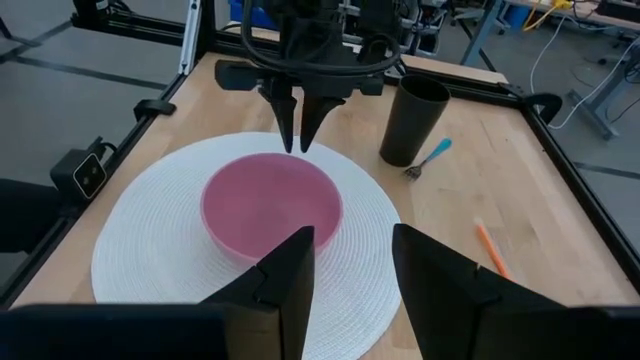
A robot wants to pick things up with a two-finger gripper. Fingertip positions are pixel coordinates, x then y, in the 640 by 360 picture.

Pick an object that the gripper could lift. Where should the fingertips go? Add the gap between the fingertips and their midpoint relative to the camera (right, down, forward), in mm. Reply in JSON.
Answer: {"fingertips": [[389, 95], [447, 116]], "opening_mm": 90, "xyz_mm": [144, -112, 477]}

